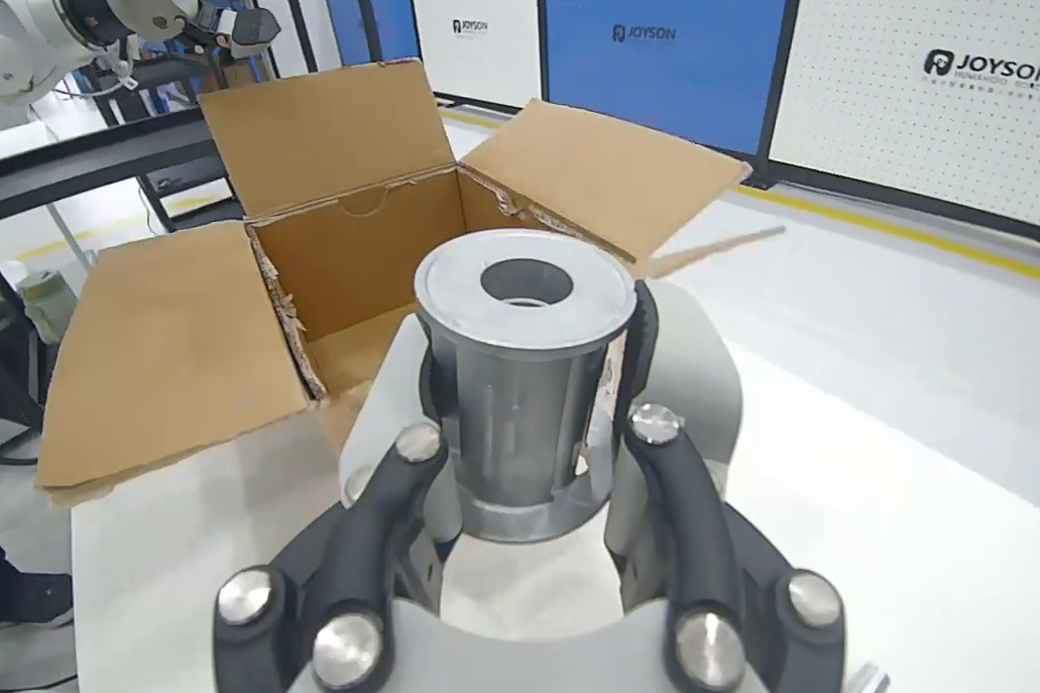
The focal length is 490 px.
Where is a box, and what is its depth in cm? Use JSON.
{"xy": [205, 336], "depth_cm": 29.3}
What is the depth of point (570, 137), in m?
0.482
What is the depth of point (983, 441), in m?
1.069
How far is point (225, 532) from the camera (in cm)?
36.1
